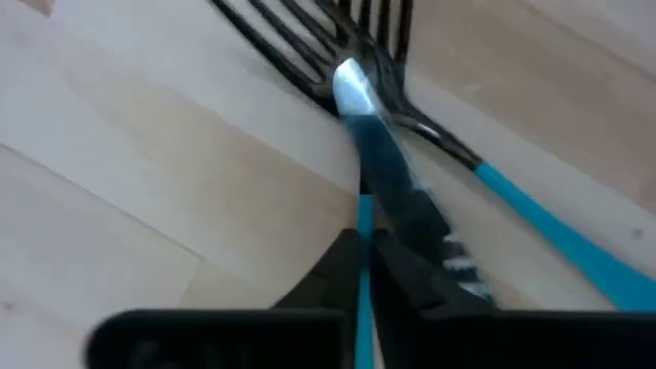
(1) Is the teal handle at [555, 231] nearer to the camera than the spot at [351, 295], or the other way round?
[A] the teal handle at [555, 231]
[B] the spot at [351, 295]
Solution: [B] the spot at [351, 295]
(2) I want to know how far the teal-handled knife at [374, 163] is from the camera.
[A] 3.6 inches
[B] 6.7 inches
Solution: [A] 3.6 inches
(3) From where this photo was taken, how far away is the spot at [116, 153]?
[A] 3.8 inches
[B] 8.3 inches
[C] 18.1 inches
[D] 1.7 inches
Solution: [A] 3.8 inches
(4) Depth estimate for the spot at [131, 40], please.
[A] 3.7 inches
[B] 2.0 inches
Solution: [A] 3.7 inches
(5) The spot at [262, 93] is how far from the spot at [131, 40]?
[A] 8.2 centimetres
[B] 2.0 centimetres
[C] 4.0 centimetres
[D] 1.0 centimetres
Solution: [C] 4.0 centimetres
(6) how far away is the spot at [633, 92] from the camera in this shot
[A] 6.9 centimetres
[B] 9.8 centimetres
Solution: [B] 9.8 centimetres
